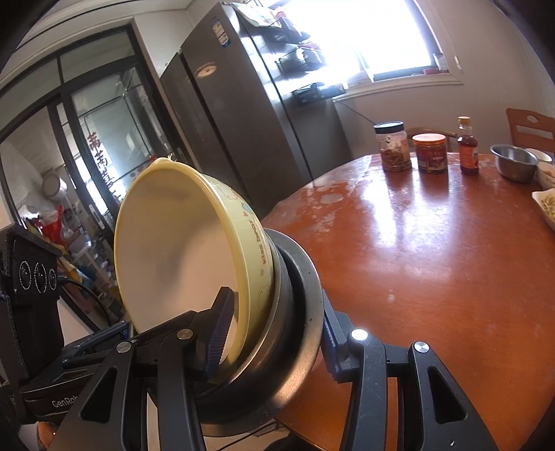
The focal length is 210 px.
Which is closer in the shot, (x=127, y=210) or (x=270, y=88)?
(x=127, y=210)

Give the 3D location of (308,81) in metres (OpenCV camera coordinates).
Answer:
(0.202, -0.906, 0.995)

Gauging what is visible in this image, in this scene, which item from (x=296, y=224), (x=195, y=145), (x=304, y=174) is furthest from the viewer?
(x=195, y=145)

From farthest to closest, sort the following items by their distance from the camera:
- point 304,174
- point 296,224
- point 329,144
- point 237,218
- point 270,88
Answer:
point 329,144 → point 304,174 → point 270,88 → point 296,224 → point 237,218

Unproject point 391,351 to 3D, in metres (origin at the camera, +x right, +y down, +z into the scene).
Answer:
(0.048, 0.046, 0.069)

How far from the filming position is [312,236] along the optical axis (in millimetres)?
432

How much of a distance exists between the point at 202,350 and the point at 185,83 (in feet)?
5.072

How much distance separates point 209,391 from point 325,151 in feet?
4.108

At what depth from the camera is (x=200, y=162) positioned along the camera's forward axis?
153.7 cm

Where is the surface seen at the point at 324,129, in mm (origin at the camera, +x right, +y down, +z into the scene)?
(303, -640, 1132)

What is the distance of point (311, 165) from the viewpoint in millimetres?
1065

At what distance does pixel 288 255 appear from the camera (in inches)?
4.89

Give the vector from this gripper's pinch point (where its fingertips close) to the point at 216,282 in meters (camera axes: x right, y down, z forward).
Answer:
(-0.039, -0.006, 0.009)

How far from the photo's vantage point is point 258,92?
82.4 cm

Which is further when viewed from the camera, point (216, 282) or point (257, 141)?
point (257, 141)

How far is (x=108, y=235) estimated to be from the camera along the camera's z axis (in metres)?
1.222

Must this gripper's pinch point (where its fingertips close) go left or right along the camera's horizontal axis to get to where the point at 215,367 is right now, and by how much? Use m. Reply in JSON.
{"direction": "left", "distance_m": 0.025}

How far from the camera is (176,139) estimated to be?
1489 millimetres

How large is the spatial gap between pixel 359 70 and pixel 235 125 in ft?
3.047

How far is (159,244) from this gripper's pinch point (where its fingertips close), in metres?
0.091

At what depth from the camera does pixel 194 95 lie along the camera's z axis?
1087mm

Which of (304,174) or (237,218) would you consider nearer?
(237,218)

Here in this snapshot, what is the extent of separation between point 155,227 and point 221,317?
8.6 cm

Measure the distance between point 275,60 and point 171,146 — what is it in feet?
3.576

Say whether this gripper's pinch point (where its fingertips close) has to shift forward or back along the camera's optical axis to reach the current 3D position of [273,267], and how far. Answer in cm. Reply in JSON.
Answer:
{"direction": "back", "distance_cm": 3.0}

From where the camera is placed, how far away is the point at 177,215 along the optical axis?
137 mm

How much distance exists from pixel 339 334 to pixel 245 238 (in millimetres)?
55
